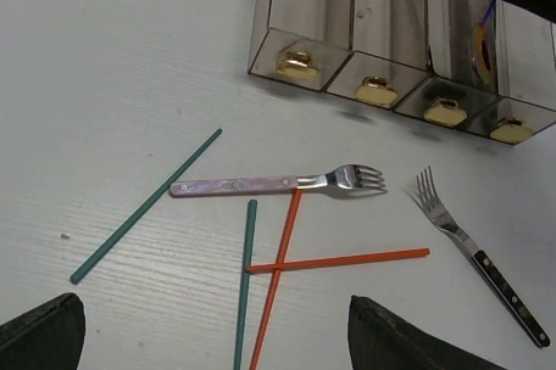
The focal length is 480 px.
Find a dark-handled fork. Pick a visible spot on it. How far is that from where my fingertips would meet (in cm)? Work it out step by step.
Where the fingertips would meet: pixel (213, 306), depth ~ 14.9 cm
Dark-handled fork: pixel (478, 254), depth ~ 46.8 cm
Forward = object depth - fingertip depth = 46.8 - 14.9 = 31.9 cm
Right of the fingertips ~ 24.9 cm
Down from the fingertips ~ -1.5 cm
Total distance = sqrt(forward**2 + right**2 + down**2) = sqrt(31.9**2 + 24.9**2 + (-1.5)**2) = 40.5 cm
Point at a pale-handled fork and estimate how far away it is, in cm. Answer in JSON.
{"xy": [265, 184], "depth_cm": 43.0}
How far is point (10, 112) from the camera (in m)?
0.394
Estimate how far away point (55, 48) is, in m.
0.418
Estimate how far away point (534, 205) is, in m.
0.516
